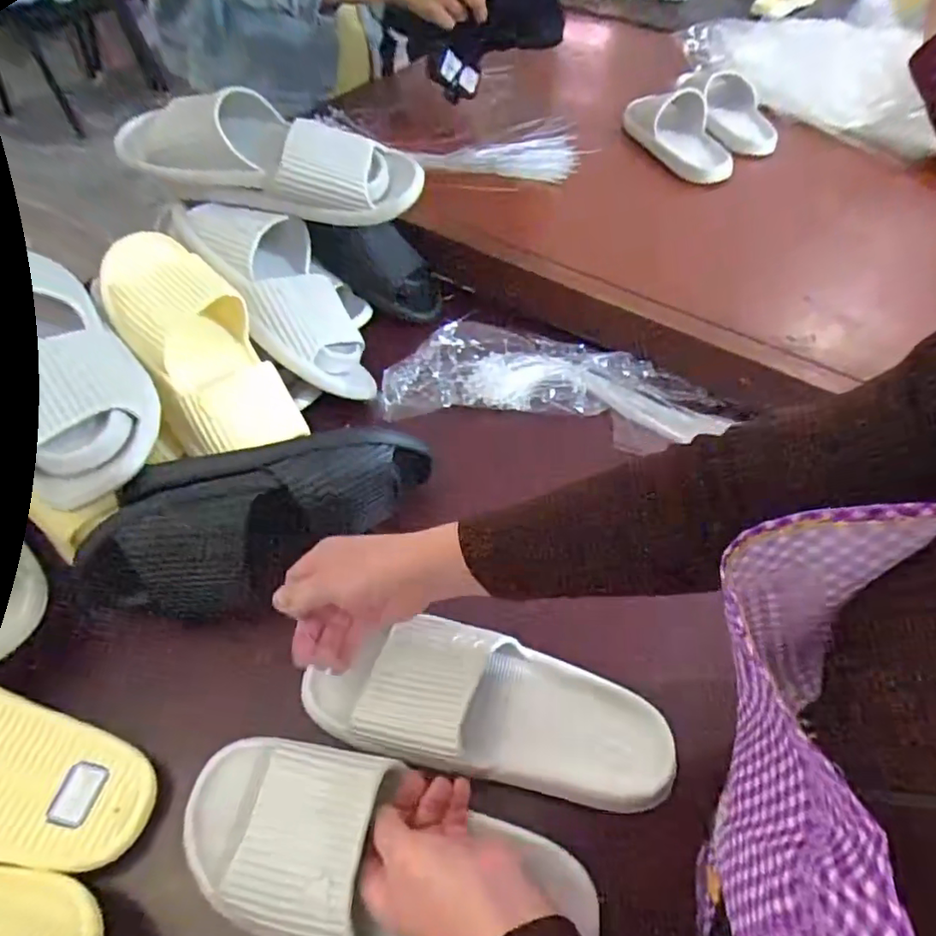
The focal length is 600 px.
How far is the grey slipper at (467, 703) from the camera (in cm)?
45.8
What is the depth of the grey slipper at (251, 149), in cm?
64.3
